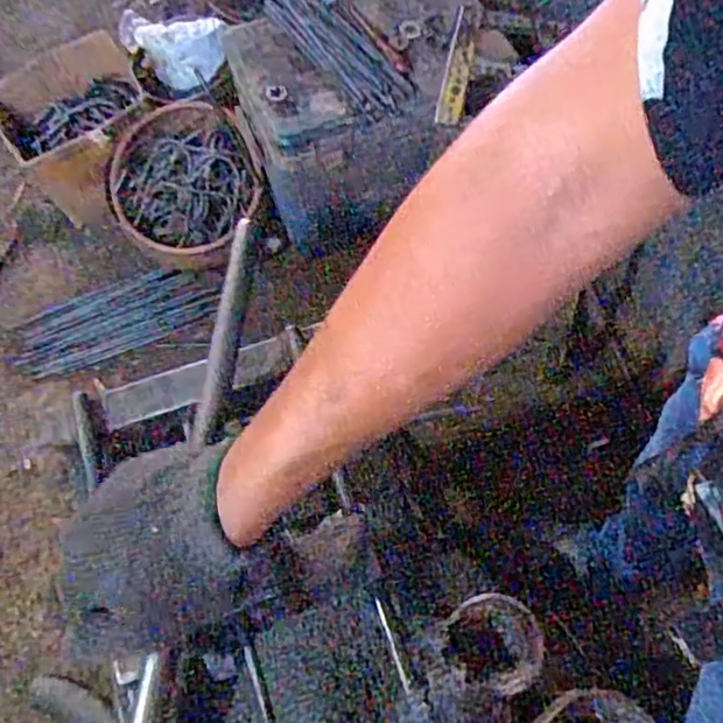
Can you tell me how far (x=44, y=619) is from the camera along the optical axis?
1295 millimetres

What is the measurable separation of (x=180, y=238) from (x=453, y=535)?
1060mm

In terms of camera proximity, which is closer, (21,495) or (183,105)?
(21,495)

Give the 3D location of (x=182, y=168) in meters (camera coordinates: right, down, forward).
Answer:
(-0.364, -0.394, 1.472)

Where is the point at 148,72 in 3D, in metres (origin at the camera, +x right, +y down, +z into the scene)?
(-0.502, -0.682, 1.716)

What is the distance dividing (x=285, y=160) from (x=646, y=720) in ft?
3.400

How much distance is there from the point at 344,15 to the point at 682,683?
1.254 metres

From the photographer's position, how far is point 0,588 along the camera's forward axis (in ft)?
4.259

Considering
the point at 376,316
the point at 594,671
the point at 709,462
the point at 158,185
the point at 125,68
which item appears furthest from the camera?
the point at 125,68

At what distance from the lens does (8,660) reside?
1.258 meters

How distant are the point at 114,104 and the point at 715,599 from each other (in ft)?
4.909

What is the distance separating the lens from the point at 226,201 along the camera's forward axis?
1.472 meters

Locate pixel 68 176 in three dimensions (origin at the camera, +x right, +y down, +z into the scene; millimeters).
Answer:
(-610, -384, 1511)

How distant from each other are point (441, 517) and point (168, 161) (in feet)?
3.664

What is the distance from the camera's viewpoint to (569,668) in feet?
1.888

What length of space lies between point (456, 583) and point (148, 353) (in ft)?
3.434

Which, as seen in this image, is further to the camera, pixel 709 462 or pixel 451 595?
pixel 451 595

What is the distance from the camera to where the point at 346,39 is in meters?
1.326

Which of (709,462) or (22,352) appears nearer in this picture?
(709,462)

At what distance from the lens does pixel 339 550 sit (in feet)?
2.022

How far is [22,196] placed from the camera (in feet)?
5.196

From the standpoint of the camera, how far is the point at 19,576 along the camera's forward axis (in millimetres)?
1313

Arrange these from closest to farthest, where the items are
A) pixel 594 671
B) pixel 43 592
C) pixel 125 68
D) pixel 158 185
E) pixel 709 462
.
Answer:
pixel 709 462, pixel 594 671, pixel 43 592, pixel 158 185, pixel 125 68
